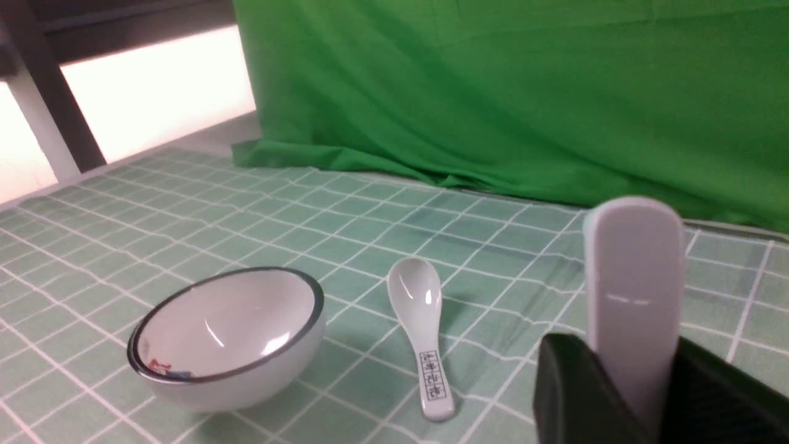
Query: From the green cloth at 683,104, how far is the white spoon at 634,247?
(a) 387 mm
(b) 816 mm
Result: a
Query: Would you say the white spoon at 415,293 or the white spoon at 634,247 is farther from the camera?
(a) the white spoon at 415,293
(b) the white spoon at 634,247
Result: a
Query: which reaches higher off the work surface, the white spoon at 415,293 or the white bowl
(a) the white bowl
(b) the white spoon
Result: a
